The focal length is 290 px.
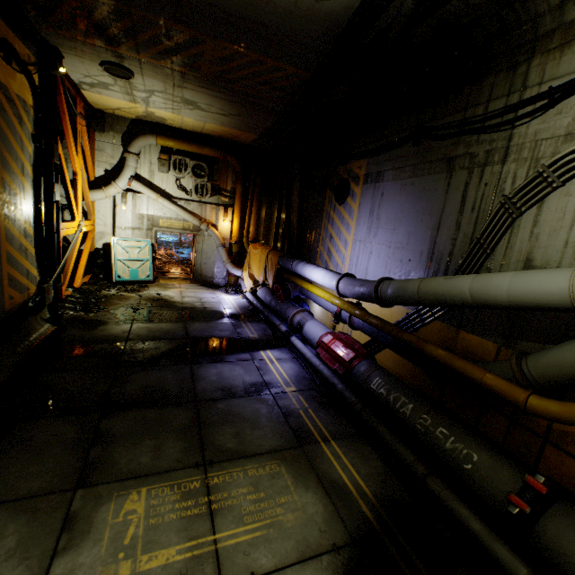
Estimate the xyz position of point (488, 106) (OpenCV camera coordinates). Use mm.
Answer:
(3552, -3203, 5086)

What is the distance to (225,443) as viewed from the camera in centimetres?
448

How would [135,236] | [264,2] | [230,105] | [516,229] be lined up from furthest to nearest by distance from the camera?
[135,236], [230,105], [264,2], [516,229]

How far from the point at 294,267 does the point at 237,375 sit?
4.28 m

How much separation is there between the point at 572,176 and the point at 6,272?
9.96 meters

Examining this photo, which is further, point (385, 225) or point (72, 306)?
point (72, 306)

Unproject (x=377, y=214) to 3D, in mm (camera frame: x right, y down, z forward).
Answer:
(2408, -1953, 7668)

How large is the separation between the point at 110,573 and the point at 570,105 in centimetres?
781

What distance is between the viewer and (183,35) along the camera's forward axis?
6242mm

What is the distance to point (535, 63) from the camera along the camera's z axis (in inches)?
175

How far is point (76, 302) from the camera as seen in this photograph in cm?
973

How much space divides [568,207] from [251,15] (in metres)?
6.23

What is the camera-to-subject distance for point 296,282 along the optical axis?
9695mm

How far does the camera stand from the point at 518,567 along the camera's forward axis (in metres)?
2.96

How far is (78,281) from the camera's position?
11000 millimetres

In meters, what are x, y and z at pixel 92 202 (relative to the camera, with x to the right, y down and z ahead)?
(-8.53, -3.71, 12.55)

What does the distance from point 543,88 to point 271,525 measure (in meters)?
7.11

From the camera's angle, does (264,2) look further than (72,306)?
No

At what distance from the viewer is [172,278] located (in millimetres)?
15016

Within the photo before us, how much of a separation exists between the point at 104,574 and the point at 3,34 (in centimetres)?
874

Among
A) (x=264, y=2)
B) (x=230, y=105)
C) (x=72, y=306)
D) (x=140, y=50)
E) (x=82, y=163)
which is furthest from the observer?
(x=82, y=163)

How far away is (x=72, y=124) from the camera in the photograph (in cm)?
989

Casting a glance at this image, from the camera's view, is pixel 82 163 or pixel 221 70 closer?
pixel 221 70
